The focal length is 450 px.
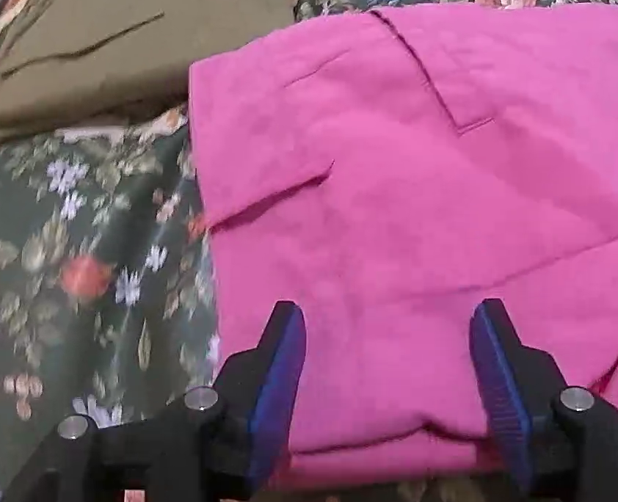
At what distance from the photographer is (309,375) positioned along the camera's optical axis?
11.2cm

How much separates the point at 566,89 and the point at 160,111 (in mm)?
208

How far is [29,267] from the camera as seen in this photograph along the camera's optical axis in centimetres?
17.3

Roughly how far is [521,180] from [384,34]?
8.8 centimetres

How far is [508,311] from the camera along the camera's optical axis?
0.109 m

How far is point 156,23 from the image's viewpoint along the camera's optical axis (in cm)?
23.6

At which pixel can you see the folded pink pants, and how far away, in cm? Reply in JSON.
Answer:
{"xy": [462, 183], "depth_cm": 13.0}

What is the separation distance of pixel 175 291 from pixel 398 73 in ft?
0.386

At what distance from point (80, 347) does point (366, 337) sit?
0.124 metres

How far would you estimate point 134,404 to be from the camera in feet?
0.544

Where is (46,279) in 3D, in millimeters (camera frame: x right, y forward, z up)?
(-115, 173, -15)

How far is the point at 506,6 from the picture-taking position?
27.3 cm

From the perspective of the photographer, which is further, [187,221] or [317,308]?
[187,221]

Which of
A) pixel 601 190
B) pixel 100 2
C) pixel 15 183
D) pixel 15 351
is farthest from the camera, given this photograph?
pixel 100 2

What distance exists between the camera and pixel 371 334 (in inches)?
4.48

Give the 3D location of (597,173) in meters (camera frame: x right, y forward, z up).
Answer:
(0.091, 0.121, 0.023)

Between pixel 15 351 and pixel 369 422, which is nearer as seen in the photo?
pixel 369 422

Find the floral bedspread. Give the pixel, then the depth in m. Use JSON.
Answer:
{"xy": [21, 286], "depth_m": 0.170}

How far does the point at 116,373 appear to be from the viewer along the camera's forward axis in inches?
6.80
